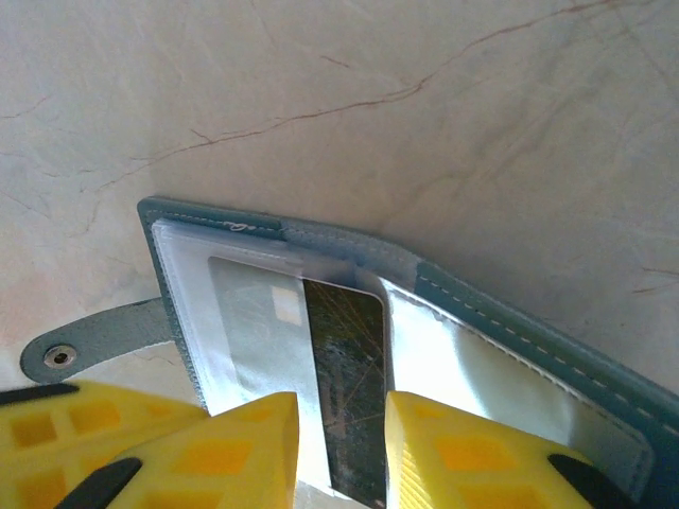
- Find the real distance, not the image one, between the spot at [427, 110] and the spot at [54, 92].
- 127 millimeters
- Find the real distance, not the image one, between the spot at [601, 154] and the spot at [184, 38].
- 95 millimeters
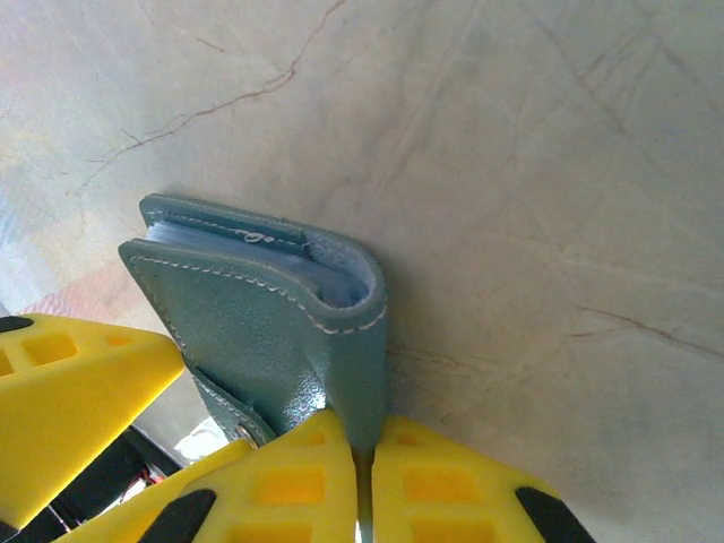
- Find the real distance, not the image one, between the spot at [44, 498] and the spot at [141, 220].
- 81 millimeters
- Find the real distance, not the image one, between the spot at [307, 44] and the spot at [177, 464].
- 400 millimeters
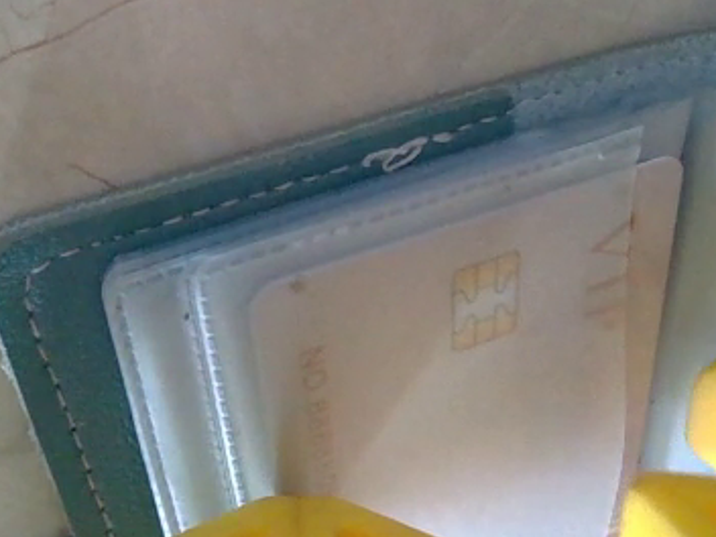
- Find the real distance, not the image one, between the spot at [92, 407] and the spot at [401, 391].
- 34 millimeters
- Find the real distance, not the image one, between the spot at [25, 285] and the spot at [621, 507].
- 91 millimeters
